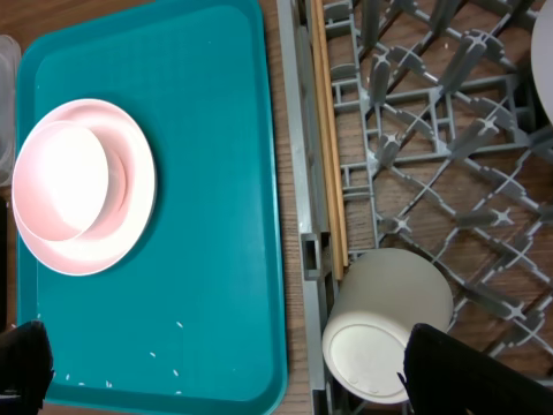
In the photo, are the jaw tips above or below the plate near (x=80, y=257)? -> Below.
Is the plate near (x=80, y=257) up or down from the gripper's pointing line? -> Down.
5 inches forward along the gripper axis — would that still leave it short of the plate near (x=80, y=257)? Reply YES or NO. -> YES.
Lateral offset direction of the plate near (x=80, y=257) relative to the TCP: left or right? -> Left.
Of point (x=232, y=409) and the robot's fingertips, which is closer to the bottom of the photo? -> Point (x=232, y=409).
